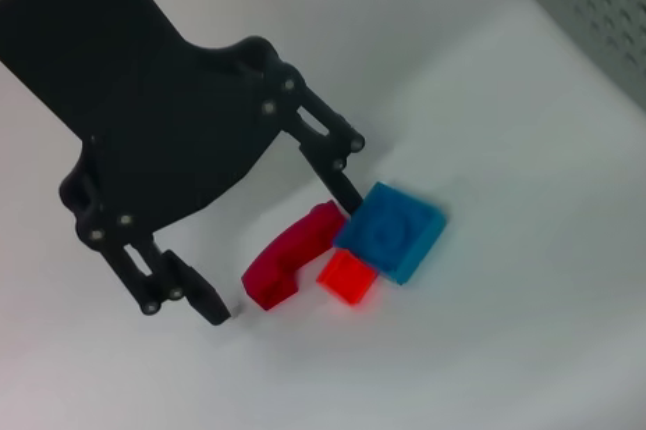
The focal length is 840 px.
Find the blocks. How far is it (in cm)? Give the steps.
Position in the image: (350, 260)
Endpoints: (327, 264), (368, 291)
Apparent size = sqrt((368 - 327)**2 + (291 - 264)**2) = 49 px
Real size ~ 1.9 cm
Depth = focal length * real size / apparent size = 840 * 1.9 / 49 = 32.6 cm
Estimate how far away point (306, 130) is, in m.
0.308
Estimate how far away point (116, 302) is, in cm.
36.9
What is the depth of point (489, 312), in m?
0.304
